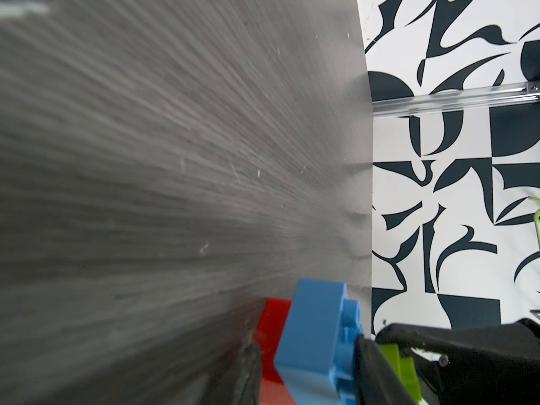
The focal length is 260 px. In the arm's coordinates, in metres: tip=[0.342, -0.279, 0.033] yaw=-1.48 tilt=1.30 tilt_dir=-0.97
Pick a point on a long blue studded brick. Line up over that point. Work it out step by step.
Long blue studded brick: at (322, 328)
Spot straight below the gripper: (245, 345)
Gap right in the image ~ -0.009 m (measured in the arm's xy plane; from this camera angle, the point appears right of the landing spot)
Gap up in the image ~ 0.014 m
Image right, in the arm's axes = (cos(yaw), sin(yaw)) = (cos(-1.48), sin(-1.48)) = (0.091, -0.996)
Image up, in the arm's axes = (-sin(yaw), cos(yaw)) = (0.996, 0.091)
Move = gap right * image right + gap up * image up = -0.009 * (0.091, -0.996) + 0.014 * (0.996, 0.091) = (0.013, 0.010) m
New position = tip + move = (0.342, -0.279) + (0.013, 0.010) = (0.355, -0.269) m
Length of the move = sqrt(0.013**2 + 0.010**2) = 0.016 m
Lined up to begin with (within 0.02 m)? 0.016 < 0.02, so yes
